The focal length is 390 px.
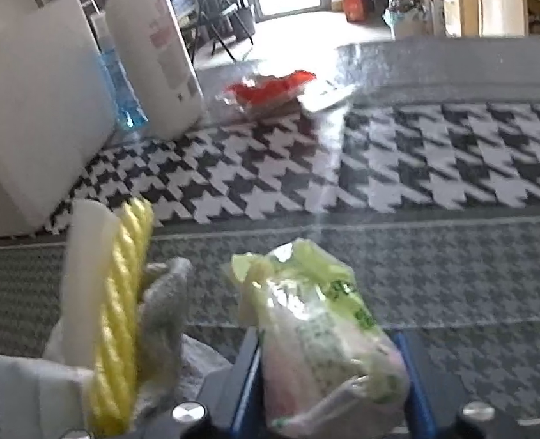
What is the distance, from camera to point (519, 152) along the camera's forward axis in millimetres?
204

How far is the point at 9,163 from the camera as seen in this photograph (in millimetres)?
261

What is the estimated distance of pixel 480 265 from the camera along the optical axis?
0.515ft

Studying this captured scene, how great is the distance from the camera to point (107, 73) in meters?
0.35

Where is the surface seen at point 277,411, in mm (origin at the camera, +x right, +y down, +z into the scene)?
(1, 48, 91)

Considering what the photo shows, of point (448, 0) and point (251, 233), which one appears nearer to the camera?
point (251, 233)

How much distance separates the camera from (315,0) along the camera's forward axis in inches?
132.11

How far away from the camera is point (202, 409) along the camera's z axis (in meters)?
0.08

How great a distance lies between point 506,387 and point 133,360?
12.9cm

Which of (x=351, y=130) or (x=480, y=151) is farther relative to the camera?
(x=351, y=130)

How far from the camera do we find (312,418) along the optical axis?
0.08 metres

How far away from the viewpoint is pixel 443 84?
288 mm

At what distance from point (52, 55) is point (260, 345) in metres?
0.33

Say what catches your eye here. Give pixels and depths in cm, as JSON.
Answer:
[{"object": "table", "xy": [523, 160], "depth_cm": 19.8}, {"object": "grey cloth", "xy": [168, 314], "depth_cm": 12.4}, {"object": "tissue pack", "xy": [324, 346], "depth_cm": 9.0}]

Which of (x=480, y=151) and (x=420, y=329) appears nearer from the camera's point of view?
(x=420, y=329)

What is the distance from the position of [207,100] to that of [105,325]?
0.30 metres

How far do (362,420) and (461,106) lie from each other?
0.25 metres

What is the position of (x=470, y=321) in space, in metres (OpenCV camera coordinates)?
(0.080, 0.041, 0.140)
